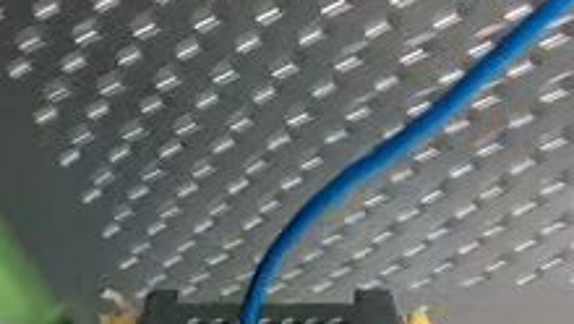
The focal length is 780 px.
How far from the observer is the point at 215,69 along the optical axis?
0.262 metres

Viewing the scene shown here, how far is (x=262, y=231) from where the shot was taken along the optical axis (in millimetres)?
312

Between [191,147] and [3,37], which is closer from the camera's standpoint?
[3,37]

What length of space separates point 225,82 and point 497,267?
0.133 m

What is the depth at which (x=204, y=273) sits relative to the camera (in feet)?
1.099

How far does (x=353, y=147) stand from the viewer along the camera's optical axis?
27.8cm

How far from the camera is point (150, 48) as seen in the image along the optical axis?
259 millimetres

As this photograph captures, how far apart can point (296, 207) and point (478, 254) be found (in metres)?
0.074

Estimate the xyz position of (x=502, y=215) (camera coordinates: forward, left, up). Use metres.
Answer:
(0.295, -0.080, -0.020)

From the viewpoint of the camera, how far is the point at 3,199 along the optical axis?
31.6 cm

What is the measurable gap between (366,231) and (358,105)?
0.060 m

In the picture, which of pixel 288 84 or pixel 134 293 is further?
pixel 134 293

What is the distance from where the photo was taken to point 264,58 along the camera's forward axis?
0.257 m

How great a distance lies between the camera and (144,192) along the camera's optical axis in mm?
305

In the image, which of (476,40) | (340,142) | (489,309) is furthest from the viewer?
(489,309)

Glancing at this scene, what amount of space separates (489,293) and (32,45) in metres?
0.201

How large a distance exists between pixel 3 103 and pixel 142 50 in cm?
6.0

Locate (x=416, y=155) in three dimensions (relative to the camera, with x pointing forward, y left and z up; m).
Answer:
(0.278, -0.045, 0.002)

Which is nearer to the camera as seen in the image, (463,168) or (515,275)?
(463,168)

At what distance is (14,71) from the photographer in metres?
0.272

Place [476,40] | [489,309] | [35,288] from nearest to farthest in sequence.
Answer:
[476,40] < [489,309] < [35,288]

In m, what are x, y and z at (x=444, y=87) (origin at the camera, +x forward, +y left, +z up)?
(0.257, -0.050, 0.023)

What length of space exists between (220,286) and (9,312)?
112mm
